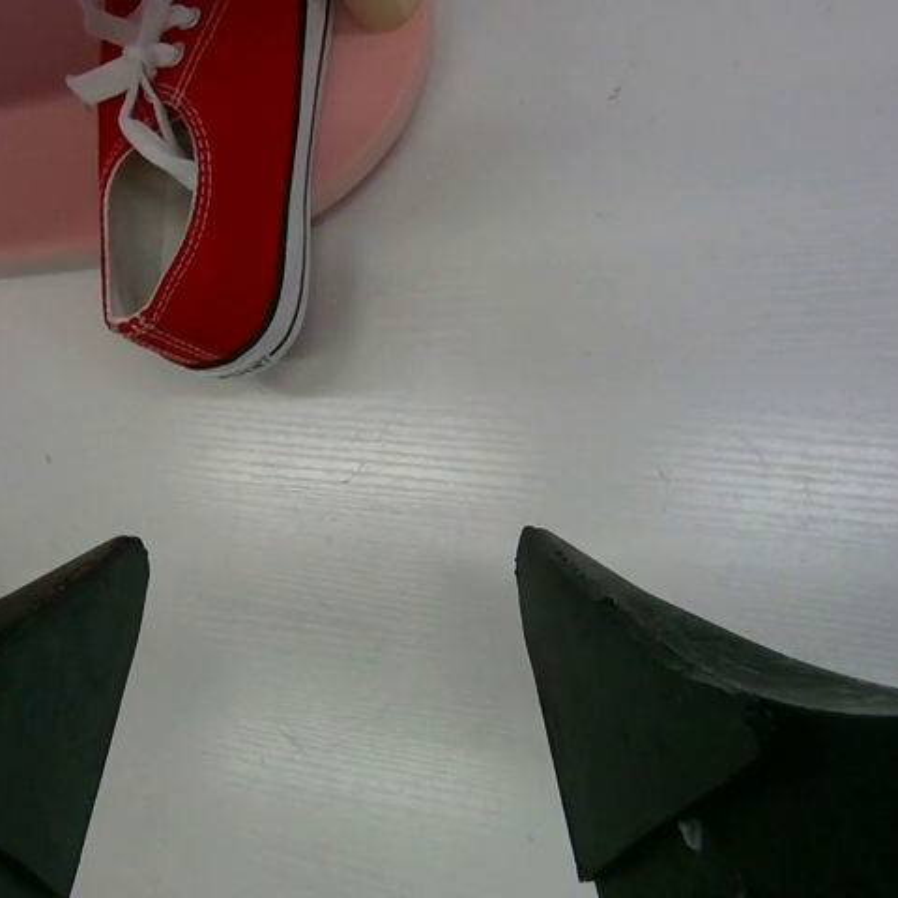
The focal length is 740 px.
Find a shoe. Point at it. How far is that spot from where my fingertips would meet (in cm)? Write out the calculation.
Where the fingertips would meet: at (329, 550), depth ≈ 14.9 cm
Shoe: at (204, 88), depth ≈ 24.9 cm
Forward = object depth - fingertip depth = 24.9 - 14.9 = 10.0 cm
Right of the fingertips ≈ -4.6 cm
Down from the fingertips ≈ -14.3 cm
Distance = √(forward² + right² + down²) = √(10.0² + (-4.6)² + (-14.3)²) = 18.0 cm
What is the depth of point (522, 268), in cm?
29.8
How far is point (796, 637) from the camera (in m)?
0.256
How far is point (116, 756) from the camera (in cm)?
33.7
